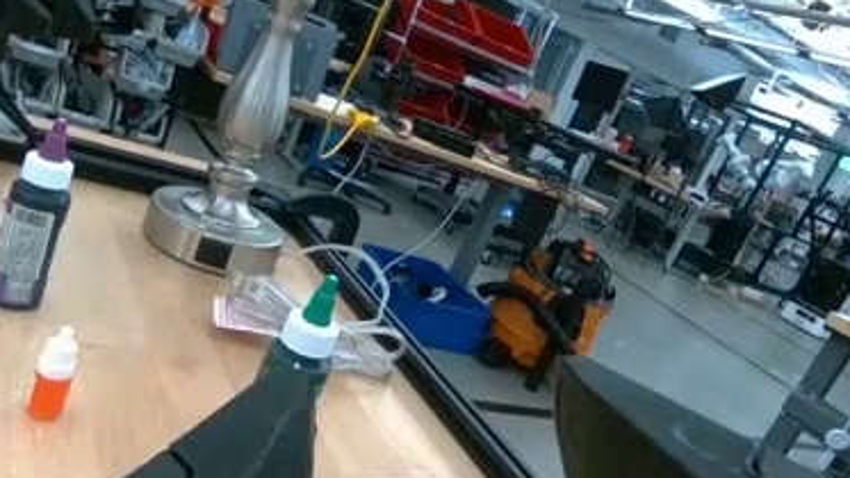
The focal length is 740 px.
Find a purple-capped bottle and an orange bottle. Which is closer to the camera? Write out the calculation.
Purple-capped bottle: at (35, 210), depth ≈ 43.1 cm
Orange bottle: at (60, 349), depth ≈ 36.1 cm
Depths: 36.1 < 43.1
Closer: orange bottle
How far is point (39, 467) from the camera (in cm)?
33.6
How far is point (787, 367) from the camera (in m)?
4.077
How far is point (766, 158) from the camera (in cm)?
458.5
